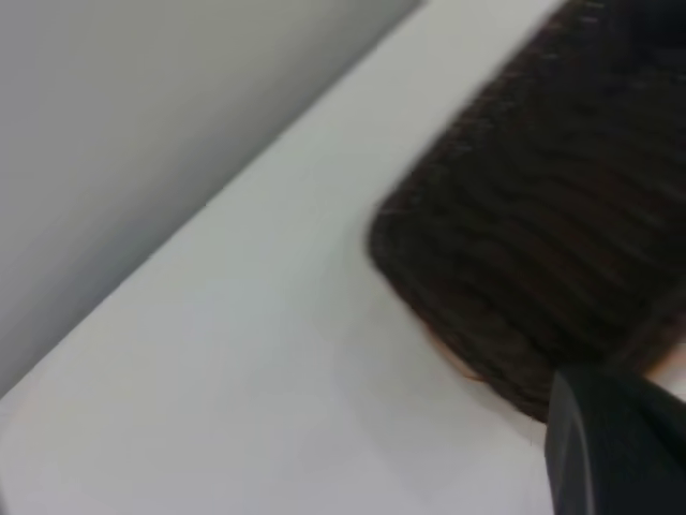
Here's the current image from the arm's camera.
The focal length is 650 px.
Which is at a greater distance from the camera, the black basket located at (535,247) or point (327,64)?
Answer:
point (327,64)
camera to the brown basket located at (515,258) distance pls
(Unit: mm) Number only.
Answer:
498
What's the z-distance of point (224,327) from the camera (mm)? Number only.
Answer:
653
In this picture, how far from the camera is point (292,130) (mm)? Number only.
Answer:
722
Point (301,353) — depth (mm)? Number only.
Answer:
609
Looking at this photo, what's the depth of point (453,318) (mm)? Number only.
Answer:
422
